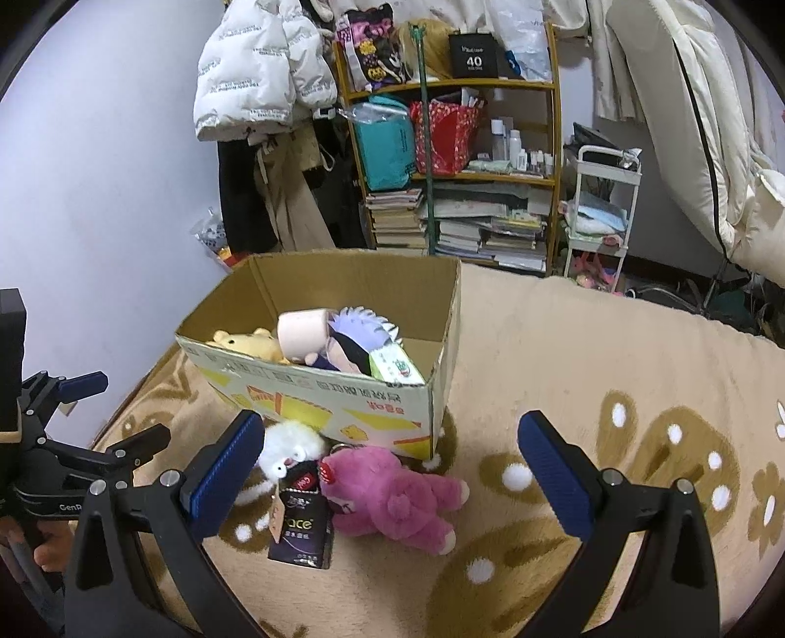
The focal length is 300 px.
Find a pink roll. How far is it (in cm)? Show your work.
Position in the image: (302, 329)
Edge pixels: (302, 310), (305, 358)
Size in the image = √((305 − 302)² + (358 − 310)²) = 48 px
Actual size ≈ 4.7 cm
Depth = focal length × actual size ÷ size in the image = 300 × 4.7 ÷ 48 = 29.4 cm
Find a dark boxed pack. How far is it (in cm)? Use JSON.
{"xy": [302, 535], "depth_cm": 18.6}
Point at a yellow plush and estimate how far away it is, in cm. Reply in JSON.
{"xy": [248, 344], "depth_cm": 28.1}
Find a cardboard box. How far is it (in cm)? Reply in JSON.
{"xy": [344, 398], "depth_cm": 19.7}
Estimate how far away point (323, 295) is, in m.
0.342
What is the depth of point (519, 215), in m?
0.957
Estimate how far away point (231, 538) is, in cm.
19.9
